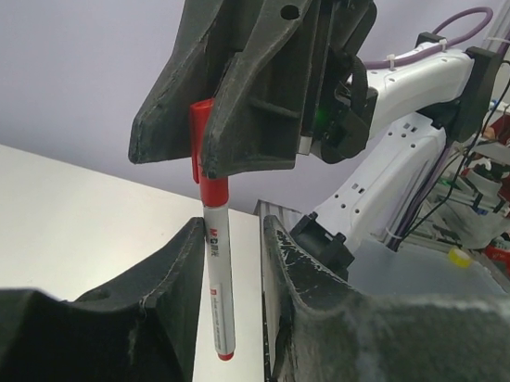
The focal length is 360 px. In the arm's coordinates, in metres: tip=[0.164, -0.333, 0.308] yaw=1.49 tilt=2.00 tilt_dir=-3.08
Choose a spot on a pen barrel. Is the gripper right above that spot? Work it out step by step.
Pen barrel: pixel (215, 215)
Spot straight below the gripper: (234, 223)
Gap right in the image ≈ -0.009 m
Gap up in the image ≈ -0.014 m (as if seen from straight overhead; perspective puts the point's pixel above the landing spot)
Image right, in the arm's axes = (cos(yaw), sin(yaw)) = (cos(1.49), sin(1.49)) = (0.081, 0.997)
Image up, in the arm's axes = (-sin(yaw), cos(yaw)) = (-0.997, 0.081)
Move = gap right * image right + gap up * image up = -0.009 * (0.081, 0.997) + (-0.014) * (-0.997, 0.081) = (0.013, -0.010) m
Goal = tip + move = (0.164, -0.333) + (0.013, -0.010) = (0.177, -0.343) m
Length of the move = sqrt(0.013^2 + (-0.010)^2) = 0.016 m
Lined up (within 0.02 m)? 0.016 < 0.02, so yes
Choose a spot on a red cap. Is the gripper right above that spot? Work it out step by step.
Red cap: pixel (213, 189)
Spot straight below the gripper: (234, 223)
Gap right in the image ≈ -0.012 m
Gap up in the image ≈ -0.015 m (as if seen from straight overhead; perspective puts the point's pixel above the landing spot)
Image right, in the arm's axes = (cos(yaw), sin(yaw)) = (cos(1.49), sin(1.49)) = (0.081, 0.997)
Image up, in the arm's axes = (-sin(yaw), cos(yaw)) = (-0.997, 0.081)
Move = gap right * image right + gap up * image up = -0.012 * (0.081, 0.997) + (-0.015) * (-0.997, 0.081) = (0.014, -0.013) m
Goal = tip + move = (0.164, -0.333) + (0.014, -0.013) = (0.178, -0.346) m
Length of the move = sqrt(0.014^2 + (-0.013)^2) = 0.019 m
Lined up (within 0.02 m)? 0.019 < 0.02, so yes
